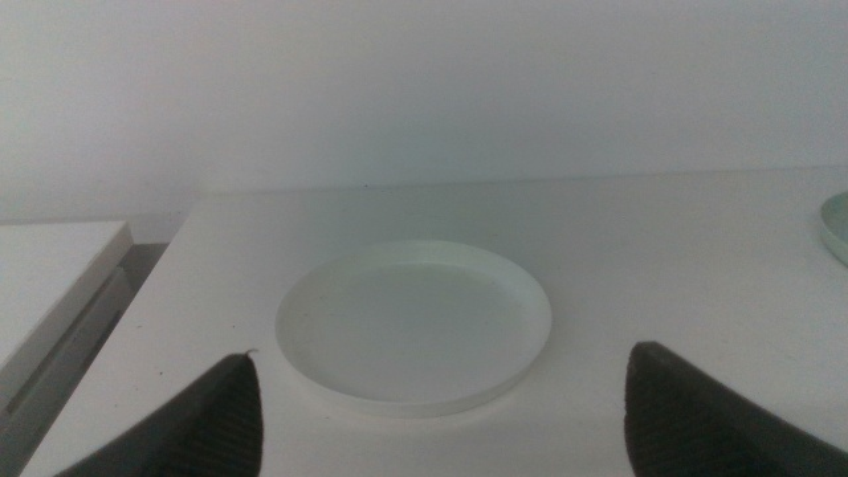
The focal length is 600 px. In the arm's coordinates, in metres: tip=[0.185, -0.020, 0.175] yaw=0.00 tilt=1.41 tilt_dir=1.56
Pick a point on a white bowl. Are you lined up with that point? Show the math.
White bowl: pixel (415, 325)
Spot straight below the gripper: below the picture
Offset right in the picture ≈ -0.006 m
Offset up in the picture ≈ 0.249 m
Picture right, in the arm's axes = (cos(yaw), sin(yaw)) = (cos(0.00), sin(0.00)) = (1.000, 0.000)
Picture up, in the arm's axes = (-sin(yaw), cos(yaw)) = (0.000, 1.000)
Move = offset right * picture right + offset up * picture up = -0.006 * (1.000, 0.000) + 0.249 * (0.000, 1.000) = (-0.006, 0.249) m
Goal = tip + move = (0.185, -0.020) + (-0.006, 0.249) = (0.179, 0.229) m
Distance to move = sqrt((-0.006)^2 + 0.249^2) = 0.249 m
Lined up (within 0.02 m)? 0.249 >= 0.02, so no
